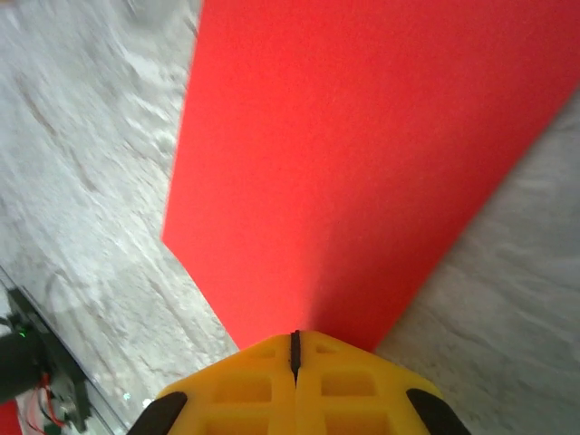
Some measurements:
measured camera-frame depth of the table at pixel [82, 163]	19cm
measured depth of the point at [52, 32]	18cm
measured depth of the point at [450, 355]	8cm
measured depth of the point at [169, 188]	14cm
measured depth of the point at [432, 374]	8cm
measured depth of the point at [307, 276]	10cm
